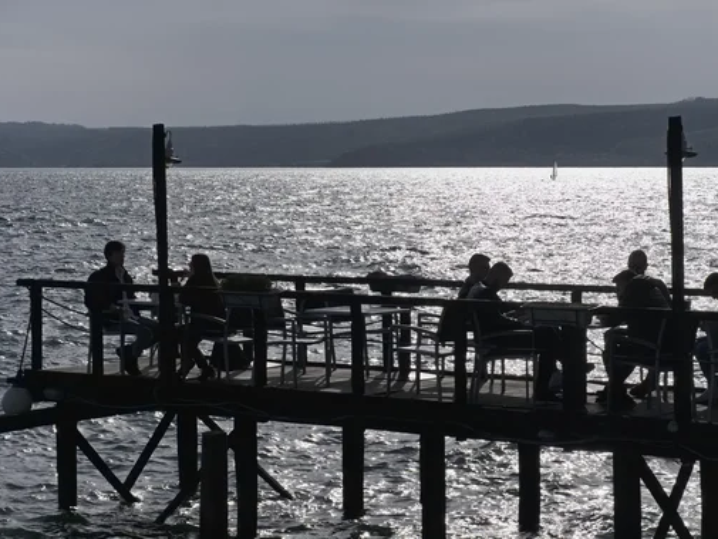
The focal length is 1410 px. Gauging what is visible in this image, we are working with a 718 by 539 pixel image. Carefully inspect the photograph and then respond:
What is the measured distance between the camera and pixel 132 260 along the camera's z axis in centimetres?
7008

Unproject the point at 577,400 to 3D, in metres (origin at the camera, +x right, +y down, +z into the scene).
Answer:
(2.02, 1.21, 12.97)

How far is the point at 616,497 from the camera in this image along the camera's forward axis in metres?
13.1

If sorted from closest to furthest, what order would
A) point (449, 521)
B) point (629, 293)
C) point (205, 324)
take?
point (629, 293)
point (205, 324)
point (449, 521)

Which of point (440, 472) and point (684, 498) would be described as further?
point (684, 498)

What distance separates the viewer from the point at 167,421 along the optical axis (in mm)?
17469

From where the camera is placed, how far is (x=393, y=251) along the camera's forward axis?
256 ft

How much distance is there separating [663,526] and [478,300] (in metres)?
2.96

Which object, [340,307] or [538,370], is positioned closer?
[538,370]

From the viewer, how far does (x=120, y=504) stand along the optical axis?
19293mm

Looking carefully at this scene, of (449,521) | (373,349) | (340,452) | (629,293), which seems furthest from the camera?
(373,349)

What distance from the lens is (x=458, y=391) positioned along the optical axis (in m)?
13.5

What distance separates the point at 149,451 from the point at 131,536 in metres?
1.10

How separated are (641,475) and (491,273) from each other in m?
2.38

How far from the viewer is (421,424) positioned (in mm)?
13861

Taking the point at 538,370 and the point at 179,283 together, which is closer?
the point at 538,370

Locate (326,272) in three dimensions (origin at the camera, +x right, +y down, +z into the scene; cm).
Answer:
(-152, 13, 6559)

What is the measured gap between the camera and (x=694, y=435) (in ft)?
40.6

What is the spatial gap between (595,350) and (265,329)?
22.7 metres

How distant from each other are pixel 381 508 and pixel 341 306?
3477mm

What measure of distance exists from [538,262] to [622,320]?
5814 centimetres

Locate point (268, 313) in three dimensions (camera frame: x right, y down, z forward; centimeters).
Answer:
(-94, 45, 1455)

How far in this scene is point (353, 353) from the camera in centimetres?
1384
